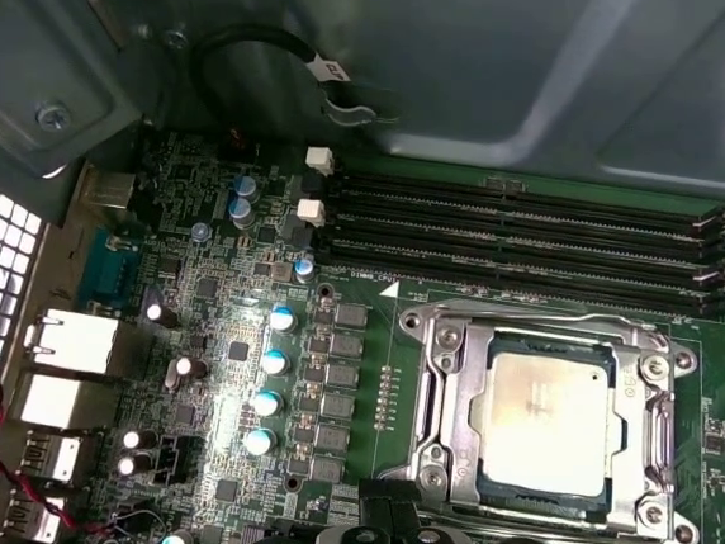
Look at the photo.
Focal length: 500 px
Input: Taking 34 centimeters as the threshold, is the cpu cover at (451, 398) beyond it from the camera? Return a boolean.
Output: False
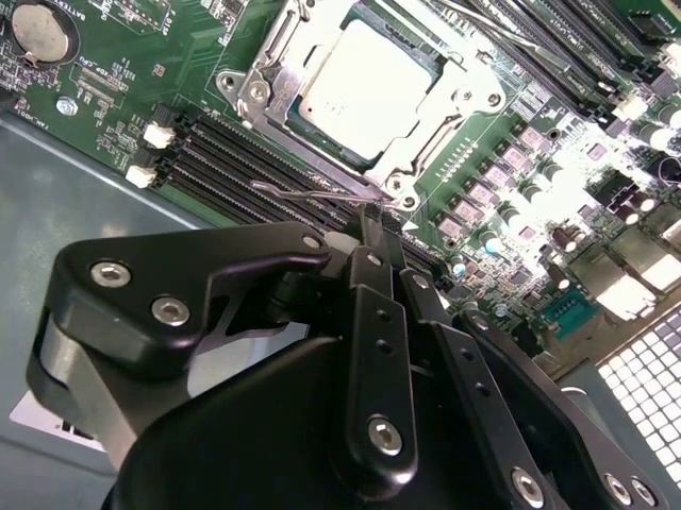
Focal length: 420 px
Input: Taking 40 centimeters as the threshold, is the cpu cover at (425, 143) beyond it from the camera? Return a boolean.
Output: False
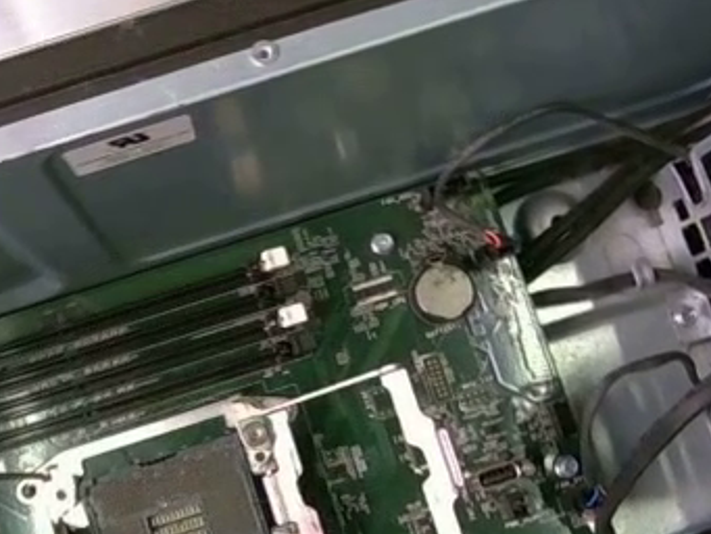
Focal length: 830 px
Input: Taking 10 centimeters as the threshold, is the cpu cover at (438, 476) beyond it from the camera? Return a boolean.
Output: True
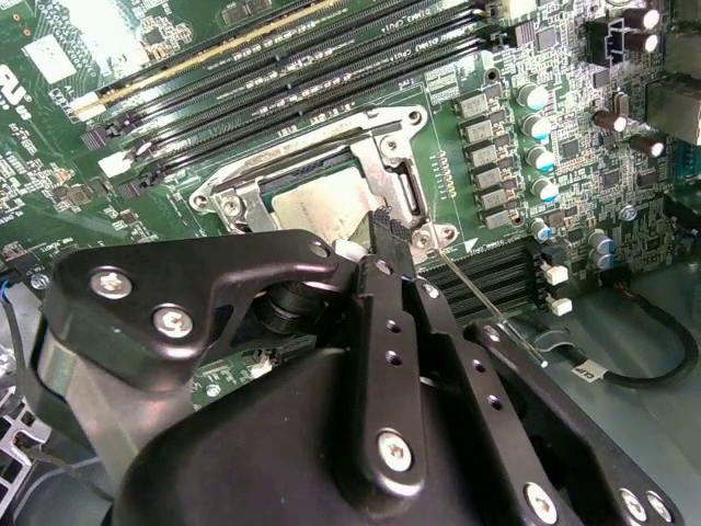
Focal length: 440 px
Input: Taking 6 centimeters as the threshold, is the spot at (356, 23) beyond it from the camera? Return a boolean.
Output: True
